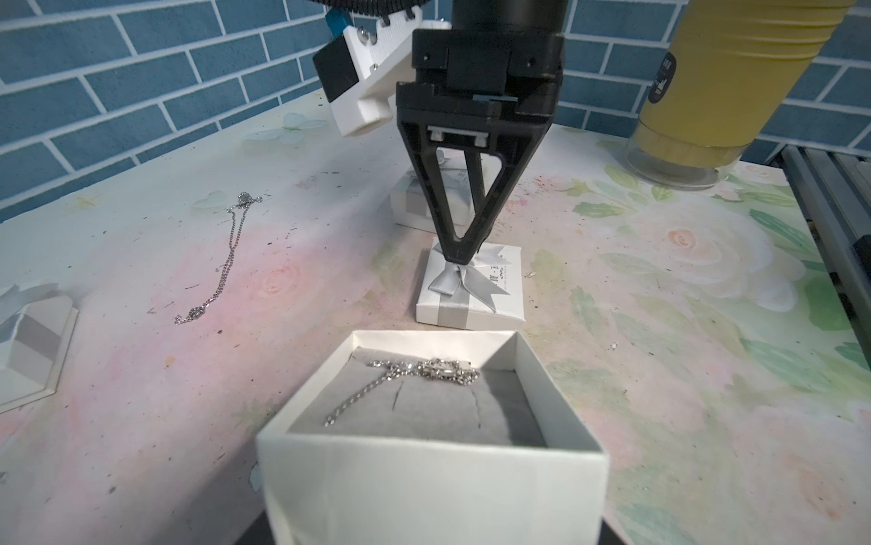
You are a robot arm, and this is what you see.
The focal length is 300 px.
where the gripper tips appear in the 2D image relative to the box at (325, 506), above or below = above
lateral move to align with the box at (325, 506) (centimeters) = left: 2
